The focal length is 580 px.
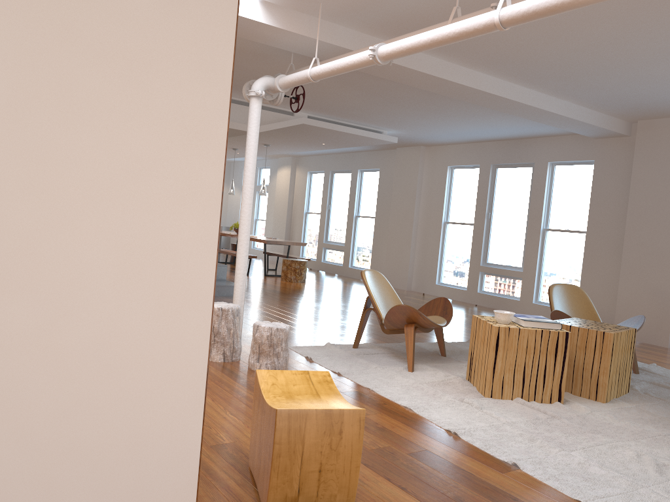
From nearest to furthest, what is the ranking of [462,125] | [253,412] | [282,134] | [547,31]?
[253,412] → [547,31] → [462,125] → [282,134]

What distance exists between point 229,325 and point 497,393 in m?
2.01

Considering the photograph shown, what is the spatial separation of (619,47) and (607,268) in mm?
3787

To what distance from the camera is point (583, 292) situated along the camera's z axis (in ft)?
19.0

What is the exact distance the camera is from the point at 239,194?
17282 millimetres

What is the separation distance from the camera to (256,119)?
4.83 metres

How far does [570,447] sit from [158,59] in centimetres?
297

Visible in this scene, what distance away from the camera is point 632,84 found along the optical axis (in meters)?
5.86

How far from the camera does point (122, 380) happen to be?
4.26 ft

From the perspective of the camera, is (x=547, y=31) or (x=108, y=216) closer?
(x=108, y=216)

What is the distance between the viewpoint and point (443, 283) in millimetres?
10360

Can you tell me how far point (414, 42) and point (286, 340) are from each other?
224 cm

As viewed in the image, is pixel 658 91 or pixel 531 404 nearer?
pixel 531 404

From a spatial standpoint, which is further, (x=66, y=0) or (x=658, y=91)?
(x=658, y=91)

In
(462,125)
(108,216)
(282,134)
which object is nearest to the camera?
(108,216)

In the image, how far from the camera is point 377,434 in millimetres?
3152

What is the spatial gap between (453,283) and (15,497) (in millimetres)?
9399

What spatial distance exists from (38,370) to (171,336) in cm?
28

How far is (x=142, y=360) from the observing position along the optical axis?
132 centimetres

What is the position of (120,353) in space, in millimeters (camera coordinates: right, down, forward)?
(-478, 229, 1291)

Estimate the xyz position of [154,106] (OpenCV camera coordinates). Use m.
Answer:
(-0.40, -0.32, 1.28)

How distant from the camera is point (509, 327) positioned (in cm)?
401

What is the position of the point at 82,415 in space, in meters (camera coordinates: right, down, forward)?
(-0.55, 0.36, 1.26)
